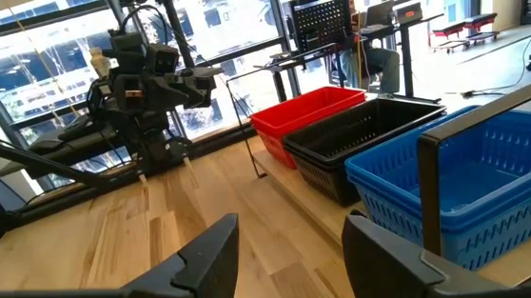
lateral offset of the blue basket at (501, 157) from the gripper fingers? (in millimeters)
right 229
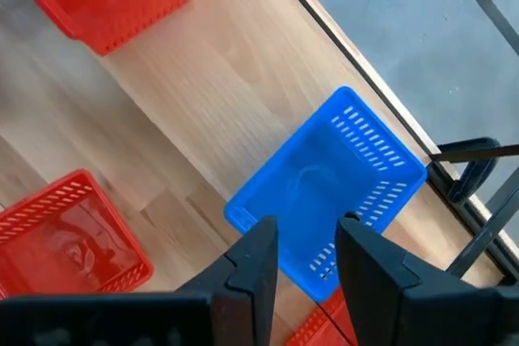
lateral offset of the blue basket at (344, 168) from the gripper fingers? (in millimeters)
right 58
